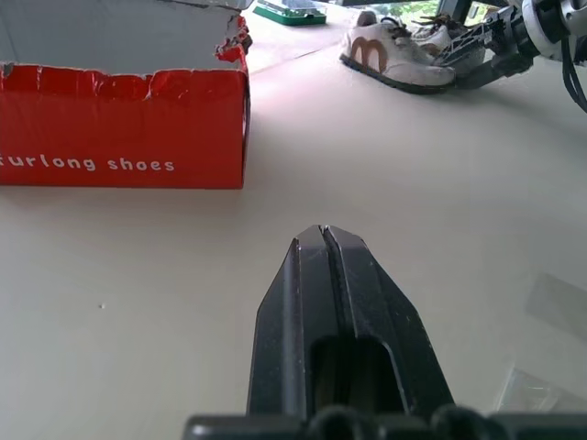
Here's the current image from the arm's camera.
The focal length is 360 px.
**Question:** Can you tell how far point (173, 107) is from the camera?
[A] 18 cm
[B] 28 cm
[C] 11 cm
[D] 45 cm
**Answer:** [A]

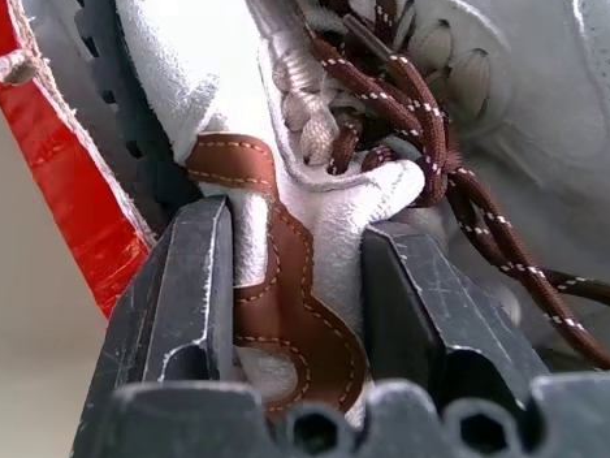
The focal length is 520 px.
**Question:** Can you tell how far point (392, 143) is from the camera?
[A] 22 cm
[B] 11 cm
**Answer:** [B]

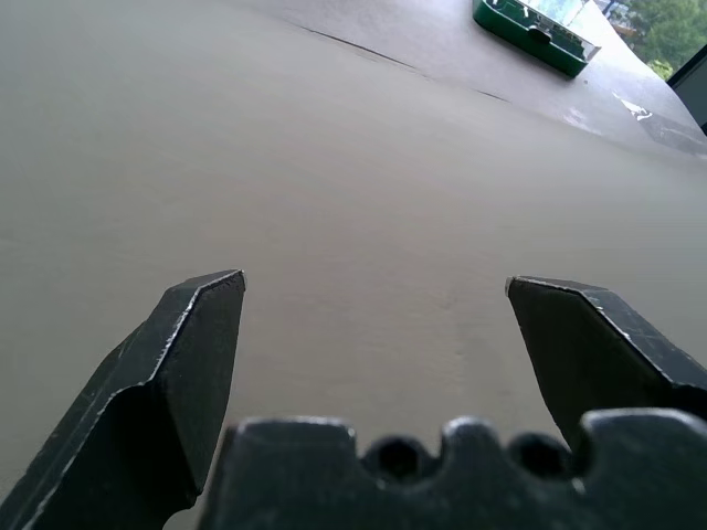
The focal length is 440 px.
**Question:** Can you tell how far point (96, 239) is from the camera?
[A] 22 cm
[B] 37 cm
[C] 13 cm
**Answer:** [C]

